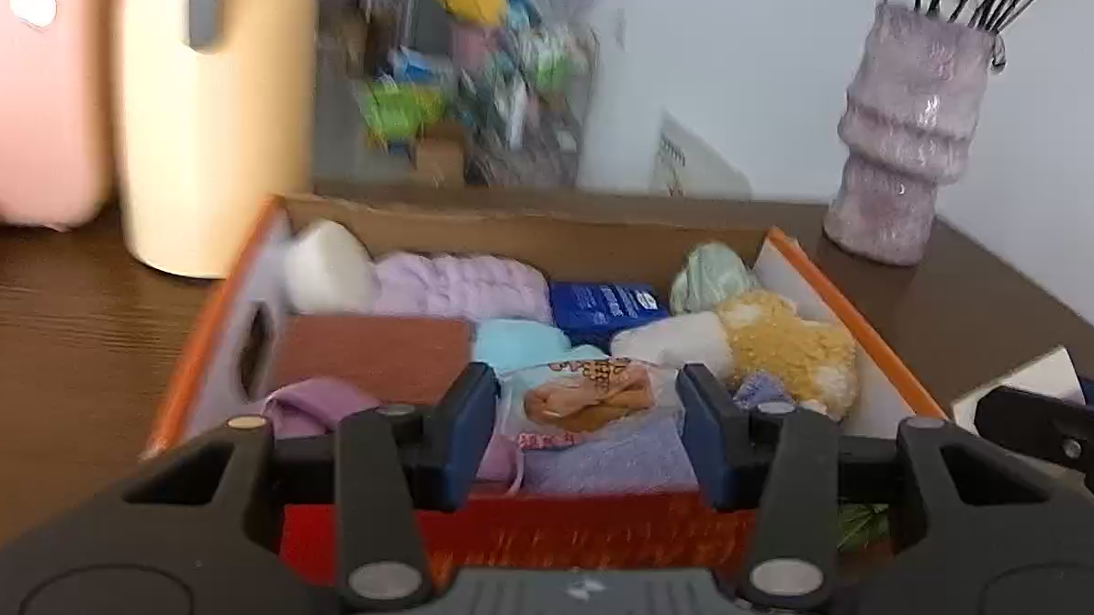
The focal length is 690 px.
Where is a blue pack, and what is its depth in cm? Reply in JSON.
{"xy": [591, 316], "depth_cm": 39.5}
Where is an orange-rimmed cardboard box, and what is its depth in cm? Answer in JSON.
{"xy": [223, 365], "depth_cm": 25.0}
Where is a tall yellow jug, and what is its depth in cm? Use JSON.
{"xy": [218, 5], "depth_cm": 31.6}
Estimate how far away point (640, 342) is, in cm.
34.8
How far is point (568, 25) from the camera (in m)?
2.33
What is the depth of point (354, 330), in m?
0.33
